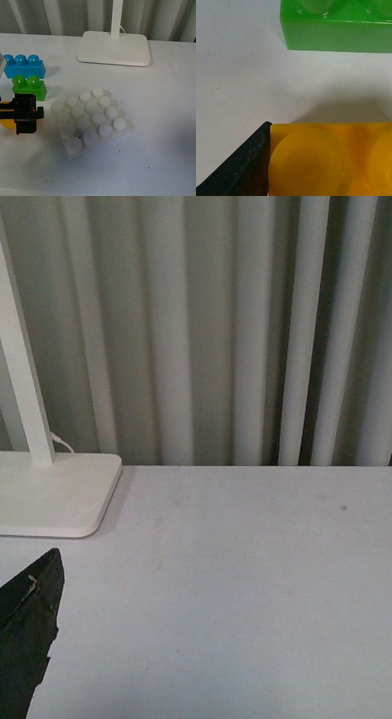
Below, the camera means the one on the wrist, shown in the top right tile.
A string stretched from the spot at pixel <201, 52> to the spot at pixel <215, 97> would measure 2.7 cm.
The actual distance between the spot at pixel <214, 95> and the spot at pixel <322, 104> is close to 5.9 cm.
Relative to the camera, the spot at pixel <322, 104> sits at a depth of 13.4 cm.
